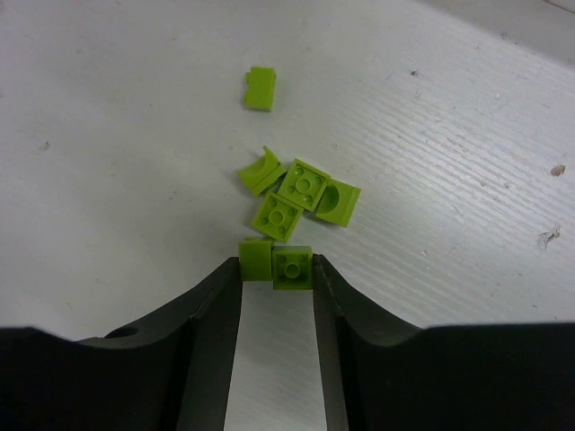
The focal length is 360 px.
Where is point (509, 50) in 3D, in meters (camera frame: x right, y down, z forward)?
(0.089, -0.067, 0.141)

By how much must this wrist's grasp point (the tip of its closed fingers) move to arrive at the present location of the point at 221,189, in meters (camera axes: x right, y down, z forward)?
(-0.024, -0.031, 0.005)

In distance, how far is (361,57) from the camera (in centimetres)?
14.6

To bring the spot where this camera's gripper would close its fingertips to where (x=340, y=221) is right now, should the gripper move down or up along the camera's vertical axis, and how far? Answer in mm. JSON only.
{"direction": "up", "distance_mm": 18}

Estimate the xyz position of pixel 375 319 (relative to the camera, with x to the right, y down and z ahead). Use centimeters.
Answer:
(2.0, 2.3, 8.1)

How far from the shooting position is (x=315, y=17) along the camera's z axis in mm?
146

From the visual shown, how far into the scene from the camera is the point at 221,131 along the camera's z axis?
152 millimetres

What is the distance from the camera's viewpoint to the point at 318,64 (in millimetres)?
147

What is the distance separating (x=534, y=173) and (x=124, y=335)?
6.19 inches

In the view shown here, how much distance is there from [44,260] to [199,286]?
0.334ft

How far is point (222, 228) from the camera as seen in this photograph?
15.5 centimetres

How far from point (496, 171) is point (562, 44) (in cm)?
5.5

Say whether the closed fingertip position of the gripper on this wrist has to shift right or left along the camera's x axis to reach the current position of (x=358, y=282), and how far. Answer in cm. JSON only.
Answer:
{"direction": "right", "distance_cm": 3.5}

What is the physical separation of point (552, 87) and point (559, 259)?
0.228 feet

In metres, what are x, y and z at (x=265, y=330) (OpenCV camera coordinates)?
(-0.010, 0.050, 0.157)

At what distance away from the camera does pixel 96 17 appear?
0.154 m

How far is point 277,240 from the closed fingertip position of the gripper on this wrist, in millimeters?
10

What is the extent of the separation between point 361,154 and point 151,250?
0.101 m

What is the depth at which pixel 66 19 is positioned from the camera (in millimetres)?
155

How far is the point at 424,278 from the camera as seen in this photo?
150 millimetres

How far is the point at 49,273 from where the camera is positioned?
0.535ft

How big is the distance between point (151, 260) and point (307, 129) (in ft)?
0.295
